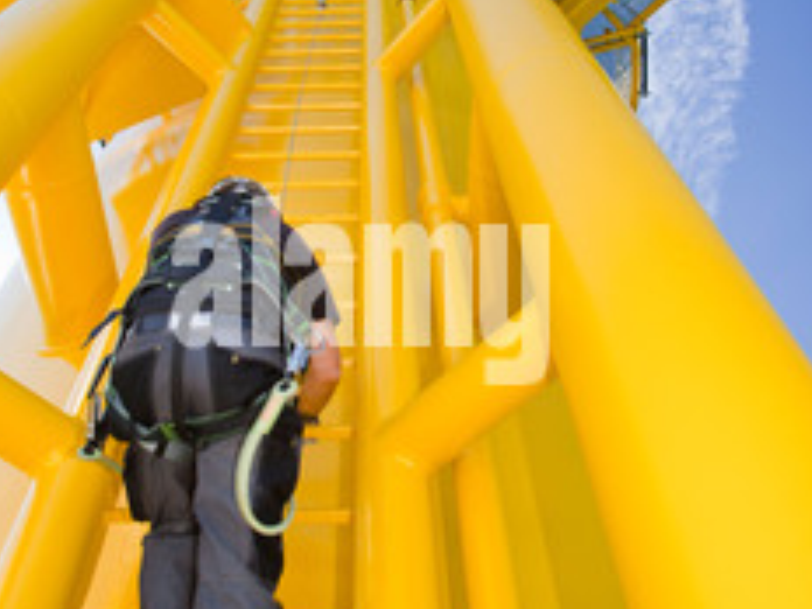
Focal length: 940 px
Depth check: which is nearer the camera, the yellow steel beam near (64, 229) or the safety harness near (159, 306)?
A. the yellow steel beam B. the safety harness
B
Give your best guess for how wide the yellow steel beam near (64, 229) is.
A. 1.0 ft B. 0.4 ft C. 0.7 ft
A
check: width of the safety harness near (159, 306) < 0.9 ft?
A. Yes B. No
B
